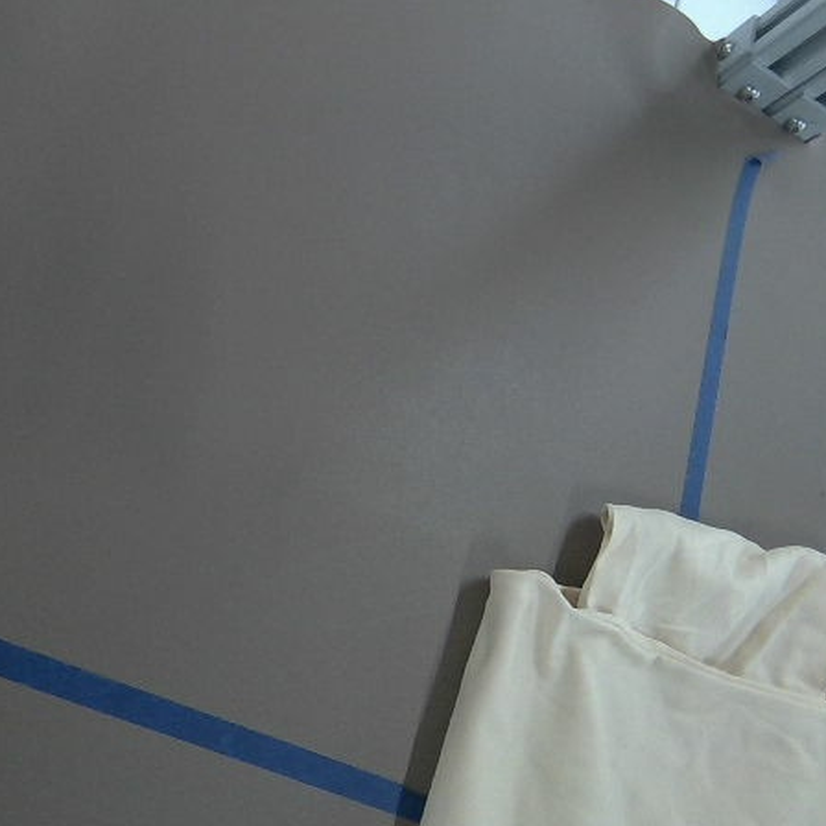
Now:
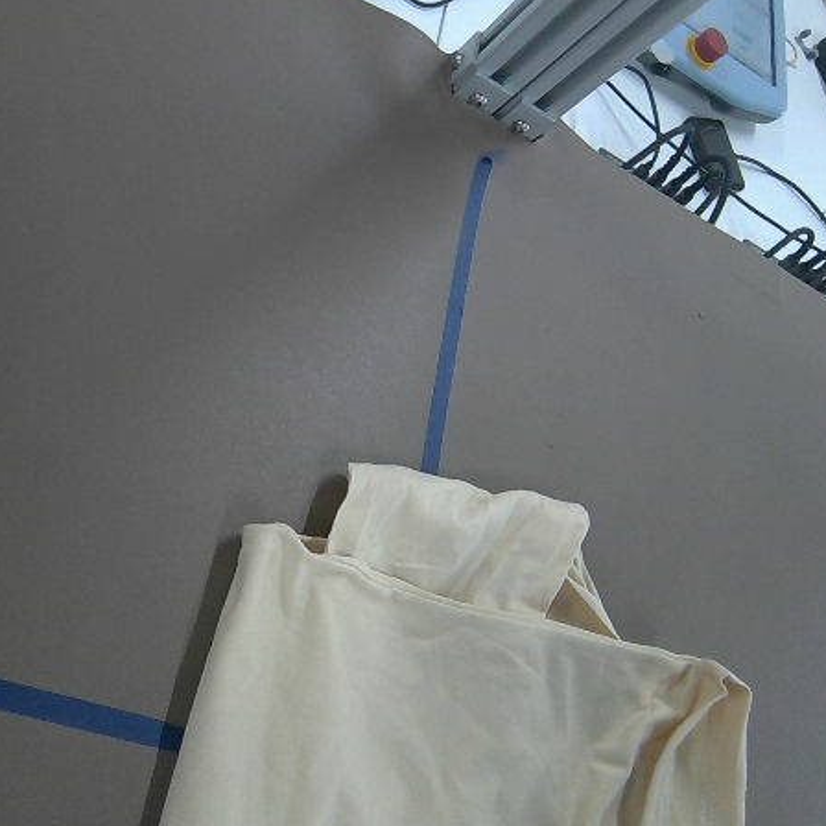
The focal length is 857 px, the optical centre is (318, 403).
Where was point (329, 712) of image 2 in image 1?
[585, 793]
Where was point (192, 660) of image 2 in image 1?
[435, 719]
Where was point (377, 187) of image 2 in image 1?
[635, 190]
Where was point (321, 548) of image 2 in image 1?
[577, 600]
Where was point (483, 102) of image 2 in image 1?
[755, 96]
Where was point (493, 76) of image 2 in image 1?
[771, 67]
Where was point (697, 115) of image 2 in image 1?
out of view
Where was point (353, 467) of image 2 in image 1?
[613, 509]
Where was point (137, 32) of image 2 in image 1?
[385, 16]
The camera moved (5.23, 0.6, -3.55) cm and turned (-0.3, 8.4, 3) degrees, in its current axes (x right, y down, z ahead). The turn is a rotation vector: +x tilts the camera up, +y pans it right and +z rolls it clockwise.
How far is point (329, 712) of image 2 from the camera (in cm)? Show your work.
Same point in image 1: (585, 793)
Lens distortion: small
Without the rotation = (585, 793) rotated by (0.3, -8.4, -3) degrees = (471, 763)
Disparity in x = 471 - 329 = 142 px
Pixels from centre = 471 - 318 = 153 px
Depth = (focal length * move right - pixels from centre * move ahead) / disparity = (857 * 5.23 - 153 * (-3.55)) / 142 = (4482.11 - (-543.15)) / 142 = 5025.26 / 142 = 35.4 cm
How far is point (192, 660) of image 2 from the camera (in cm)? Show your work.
Same point in image 1: (435, 719)
Lens distortion: small
Without the rotation = (435, 719) rotated by (0.3, -8.4, -3) degrees = (325, 707)
Disparity in x = 325 - 192 = 133 px
Pixels from centre = 325 - 318 = 7 px
Depth = (focal length * move right - pixels from centre * move ahead) / disparity = (857 * 5.23 - 7 * (-3.55)) / 133 = (4482.11 - (-24.85)) / 133 = 4506.96 / 133 = 33.9 cm
